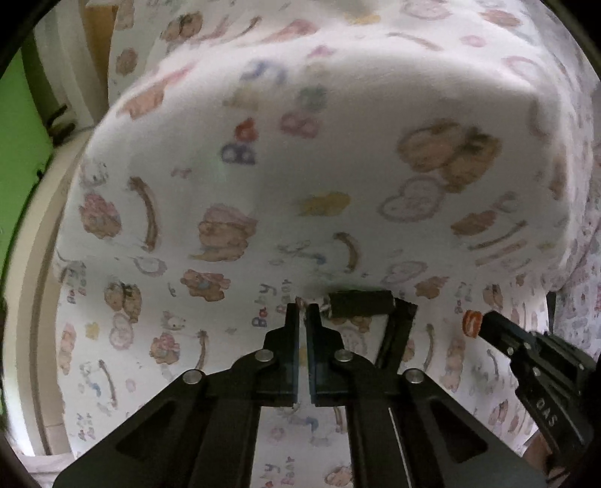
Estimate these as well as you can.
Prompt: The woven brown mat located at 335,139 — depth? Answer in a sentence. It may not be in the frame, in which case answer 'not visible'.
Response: not visible

